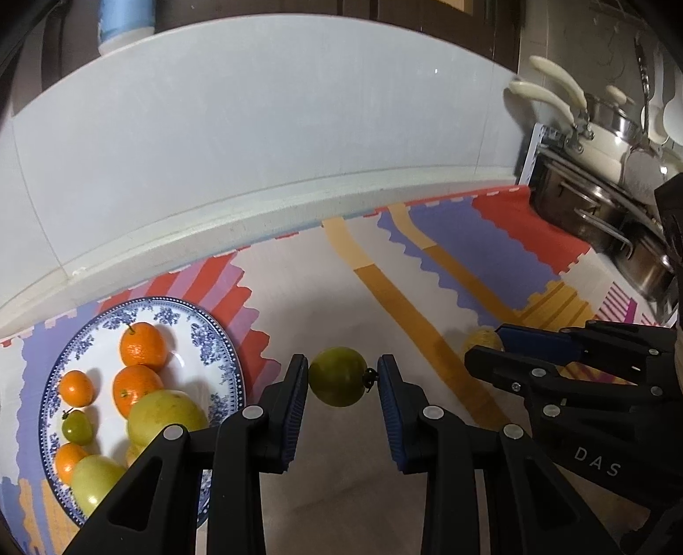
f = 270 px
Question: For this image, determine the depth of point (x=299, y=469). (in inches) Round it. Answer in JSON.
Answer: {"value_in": 5}

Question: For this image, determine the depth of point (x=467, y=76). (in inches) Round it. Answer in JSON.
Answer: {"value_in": 10}

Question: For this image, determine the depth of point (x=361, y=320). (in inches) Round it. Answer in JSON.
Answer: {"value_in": 8}

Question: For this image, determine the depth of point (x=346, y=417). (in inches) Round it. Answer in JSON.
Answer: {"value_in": 6}

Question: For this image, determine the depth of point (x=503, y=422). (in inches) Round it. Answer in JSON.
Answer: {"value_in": 6}

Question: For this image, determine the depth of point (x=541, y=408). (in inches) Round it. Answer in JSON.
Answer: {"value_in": 3}

